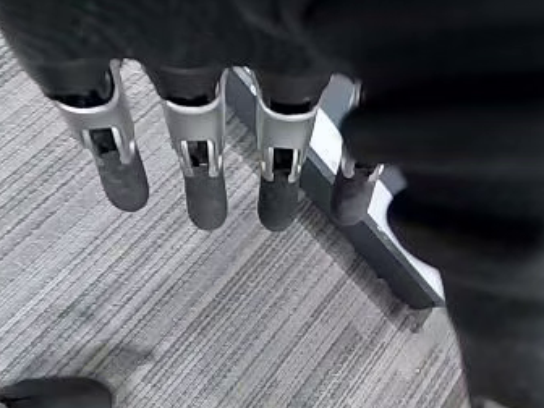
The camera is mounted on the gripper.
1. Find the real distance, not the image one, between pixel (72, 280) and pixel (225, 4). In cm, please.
50.2 centimetres
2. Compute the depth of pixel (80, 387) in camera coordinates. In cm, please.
49.5 centimetres
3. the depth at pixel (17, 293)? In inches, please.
19.8 inches
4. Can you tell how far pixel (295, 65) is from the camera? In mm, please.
87 millimetres
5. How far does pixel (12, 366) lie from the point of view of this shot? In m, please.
0.486 metres
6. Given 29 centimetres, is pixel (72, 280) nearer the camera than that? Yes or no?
no
